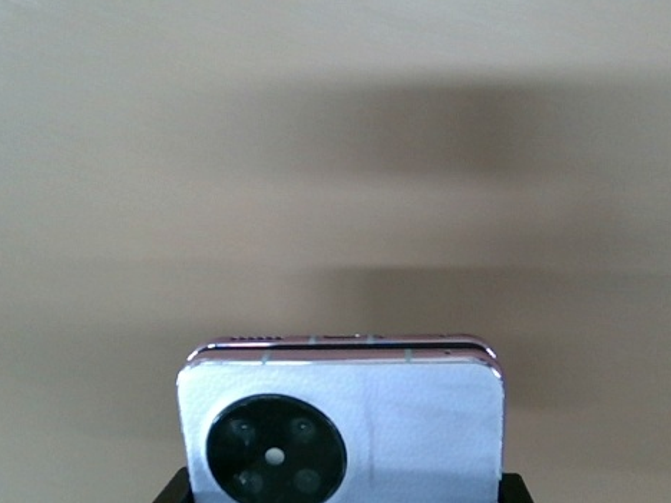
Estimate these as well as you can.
The spot at pixel x=633, y=82 from the spot at pixel x=582, y=155, distance in meters? Answer in JSON. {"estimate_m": 0.027}
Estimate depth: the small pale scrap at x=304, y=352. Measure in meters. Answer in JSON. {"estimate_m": null}
The lilac phone at x=344, y=482 is how far from the camera in meters? Answer in JSON. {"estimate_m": 0.126}
